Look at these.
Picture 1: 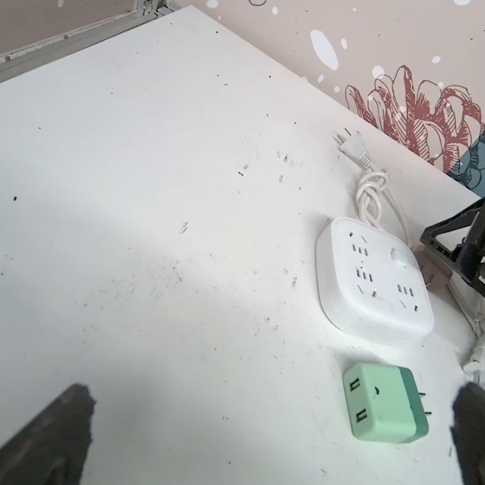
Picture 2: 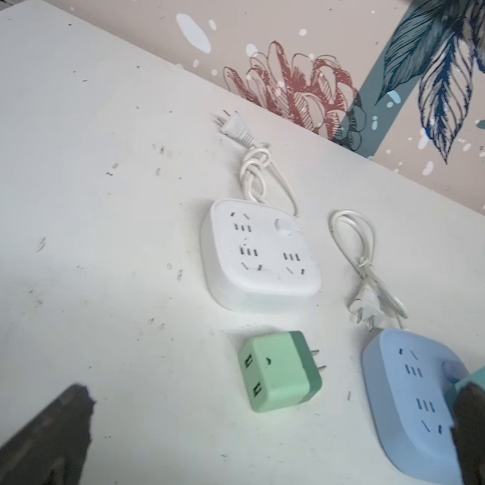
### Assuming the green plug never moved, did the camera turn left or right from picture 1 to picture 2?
Right

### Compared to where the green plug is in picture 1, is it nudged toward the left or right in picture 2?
Left

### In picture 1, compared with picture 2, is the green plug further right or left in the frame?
Right

